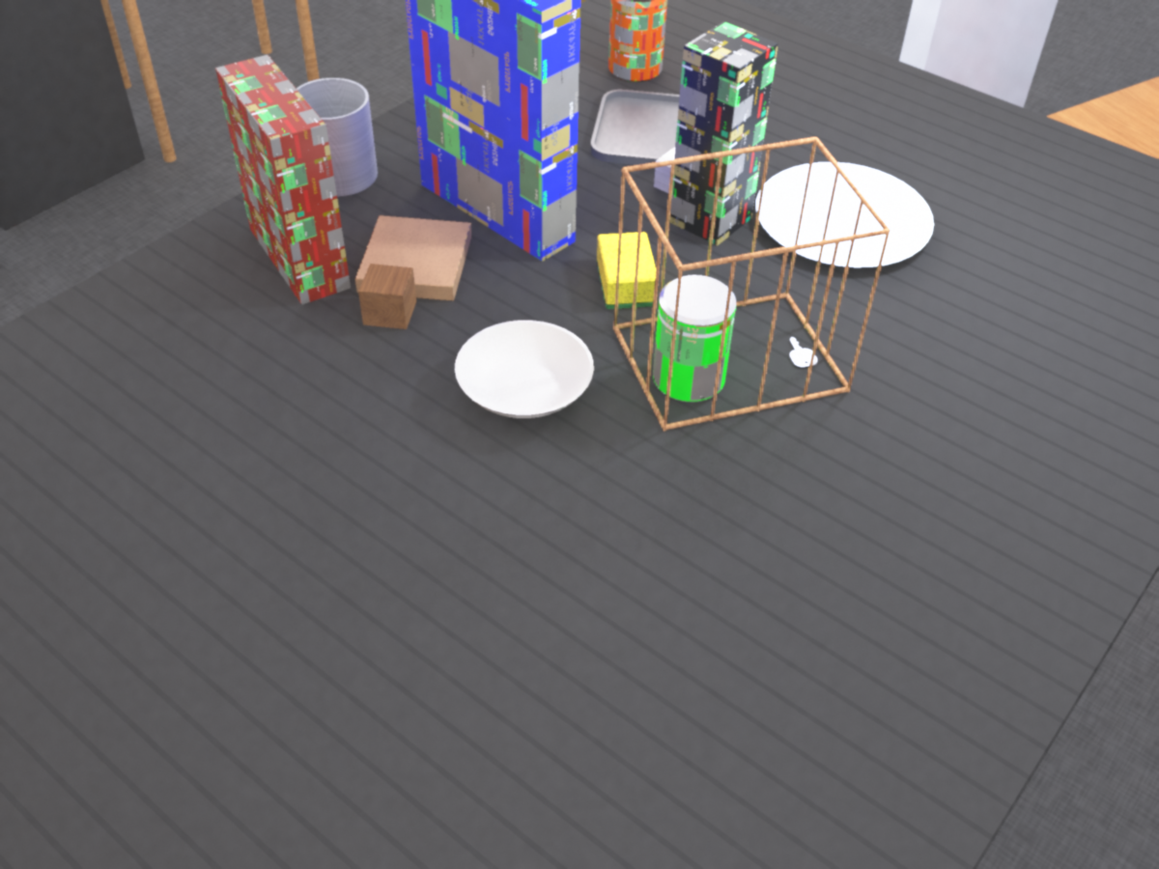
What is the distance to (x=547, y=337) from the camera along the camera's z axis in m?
1.248

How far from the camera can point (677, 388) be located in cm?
120.2

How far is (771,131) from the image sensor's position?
5.148ft

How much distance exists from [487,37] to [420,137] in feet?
0.704

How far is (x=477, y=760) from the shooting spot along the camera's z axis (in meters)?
0.937

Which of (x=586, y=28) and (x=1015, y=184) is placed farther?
(x=586, y=28)

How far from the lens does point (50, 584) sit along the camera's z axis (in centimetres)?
104.5

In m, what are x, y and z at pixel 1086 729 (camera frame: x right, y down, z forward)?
(0.782, 0.456, 1.859)

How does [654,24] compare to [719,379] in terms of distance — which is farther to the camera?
[654,24]

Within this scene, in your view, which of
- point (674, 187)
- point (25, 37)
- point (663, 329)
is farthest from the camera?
point (25, 37)

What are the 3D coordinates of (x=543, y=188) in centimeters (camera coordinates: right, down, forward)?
(-3.9, -26.6, 130.0)

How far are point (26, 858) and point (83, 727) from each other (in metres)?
0.108

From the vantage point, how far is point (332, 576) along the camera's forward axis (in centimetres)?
105.7

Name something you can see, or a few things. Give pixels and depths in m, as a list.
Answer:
- can (692, 338): 1.151 m
- mug (345, 130): 1.392 m

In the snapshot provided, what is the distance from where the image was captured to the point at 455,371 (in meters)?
1.194

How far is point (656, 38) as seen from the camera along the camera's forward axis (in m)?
1.605

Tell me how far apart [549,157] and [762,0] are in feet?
8.177

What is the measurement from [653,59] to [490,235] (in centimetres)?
40.7
